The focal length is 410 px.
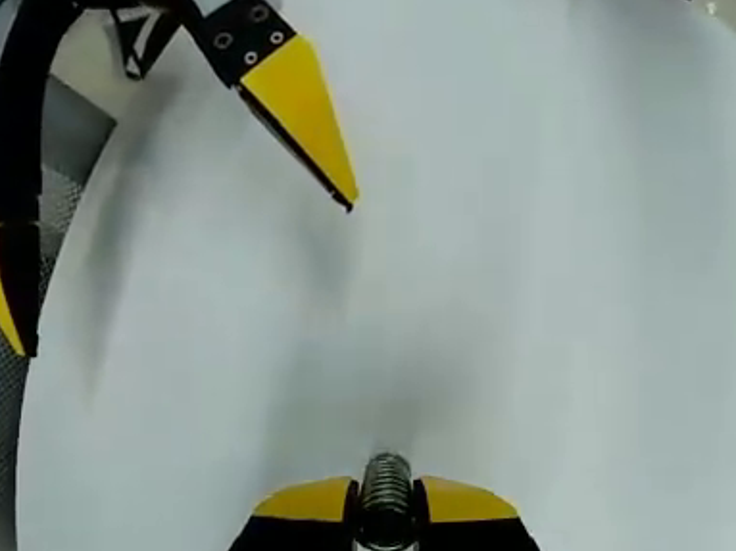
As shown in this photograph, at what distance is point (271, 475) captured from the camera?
0.452ft

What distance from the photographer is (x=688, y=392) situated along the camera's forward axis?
0.14 meters

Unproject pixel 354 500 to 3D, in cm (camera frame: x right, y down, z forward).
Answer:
(-0.4, 6.0, 9.7)

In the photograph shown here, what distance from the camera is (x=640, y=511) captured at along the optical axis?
124 millimetres

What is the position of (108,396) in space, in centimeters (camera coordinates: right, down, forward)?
(-11.6, 5.2, 14.9)

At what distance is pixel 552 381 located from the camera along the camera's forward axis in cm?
14.4

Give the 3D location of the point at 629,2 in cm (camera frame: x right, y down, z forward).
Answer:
(20.2, -22.0, 21.6)

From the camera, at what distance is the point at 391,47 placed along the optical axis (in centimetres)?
19.6

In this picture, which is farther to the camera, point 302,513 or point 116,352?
point 116,352

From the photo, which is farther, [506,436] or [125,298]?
[125,298]

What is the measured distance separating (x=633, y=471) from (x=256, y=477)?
155 millimetres

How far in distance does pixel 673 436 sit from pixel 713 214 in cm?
12.3

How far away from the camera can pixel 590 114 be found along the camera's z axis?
7.11 inches

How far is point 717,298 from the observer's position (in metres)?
0.15

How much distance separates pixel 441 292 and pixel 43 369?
198 mm

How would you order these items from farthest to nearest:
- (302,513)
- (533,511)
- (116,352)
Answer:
(116,352) > (533,511) > (302,513)

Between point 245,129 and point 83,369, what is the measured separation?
139 mm

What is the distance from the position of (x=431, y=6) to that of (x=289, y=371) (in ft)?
0.72

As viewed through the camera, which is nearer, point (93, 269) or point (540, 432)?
point (540, 432)

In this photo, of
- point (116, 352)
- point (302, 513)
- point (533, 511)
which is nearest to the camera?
point (302, 513)

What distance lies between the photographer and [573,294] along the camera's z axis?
0.503ft

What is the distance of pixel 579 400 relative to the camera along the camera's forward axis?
14.1cm

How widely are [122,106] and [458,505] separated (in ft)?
0.85
